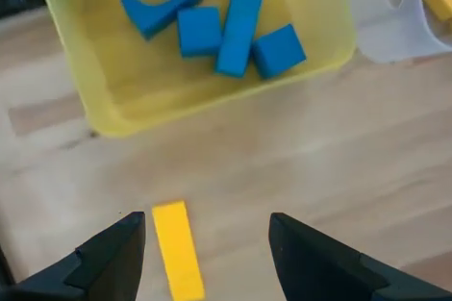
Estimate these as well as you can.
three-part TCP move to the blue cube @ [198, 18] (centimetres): 0.0 left, 8.5 up and 16.0 forward
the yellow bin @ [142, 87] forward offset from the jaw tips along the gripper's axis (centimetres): 17.8
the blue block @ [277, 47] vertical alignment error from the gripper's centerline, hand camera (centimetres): 6.5 up
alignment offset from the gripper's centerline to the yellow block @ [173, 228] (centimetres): 2.0 left and 8.2 down
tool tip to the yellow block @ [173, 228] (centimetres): 16.6
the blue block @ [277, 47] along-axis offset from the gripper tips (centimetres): 15.8
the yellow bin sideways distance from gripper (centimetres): 4.7 left
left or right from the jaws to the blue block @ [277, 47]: right
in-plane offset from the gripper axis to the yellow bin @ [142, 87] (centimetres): 4.7 left and 3.4 up
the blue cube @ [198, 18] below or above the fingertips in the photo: above
